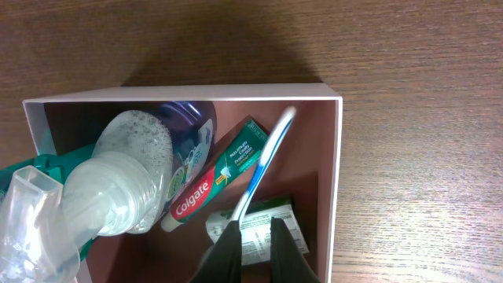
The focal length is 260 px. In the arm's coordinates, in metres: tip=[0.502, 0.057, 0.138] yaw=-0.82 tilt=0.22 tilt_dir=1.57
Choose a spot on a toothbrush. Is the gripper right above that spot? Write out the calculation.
Toothbrush: pixel (281, 126)
Going straight down, the gripper lands at: (275, 138)
Offset right in the picture ≈ 0.005 m
Offset up in the picture ≈ 0.009 m
Picture right, in the arm's axes = (cos(yaw), sin(yaw)) = (cos(-0.82), sin(-0.82)) = (0.682, -0.731)
Picture up, in the arm's axes = (-sin(yaw), cos(yaw)) = (0.731, 0.682)
Move = offset right × picture right + offset up × picture up = 0.005 × (0.682, -0.731) + 0.009 × (0.731, 0.682) = (0.010, 0.002) m
Target = tip + move = (0.502, 0.057) + (0.010, 0.002) = (0.512, 0.059) m
Length of the move = √(0.010² + 0.002²) = 0.010 m
Lined up (within 0.02 m)? 0.010 < 0.02, so yes
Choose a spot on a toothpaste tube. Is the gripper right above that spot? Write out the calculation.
Toothpaste tube: pixel (238, 158)
Going straight down, the gripper lands at: (275, 138)
Offset right in the picture ≈ -0.032 m
Offset up in the picture ≈ -0.018 m
Picture right, in the arm's axes = (cos(yaw), sin(yaw)) = (cos(-0.82), sin(-0.82)) = (0.682, -0.731)
Picture up, in the arm's axes = (-sin(yaw), cos(yaw)) = (0.731, 0.682)
Move = offset right × picture right + offset up × picture up = -0.032 × (0.682, -0.731) + (-0.018) × (0.731, 0.682) = (-0.035, 0.011) m
Target = tip + move = (0.502, 0.057) + (-0.035, 0.011) = (0.467, 0.068) m
Length of the move = √((-0.035)² + 0.011²) = 0.037 m
Lined up (within 0.02 m)? 0.037 ≥ 0.02, so no
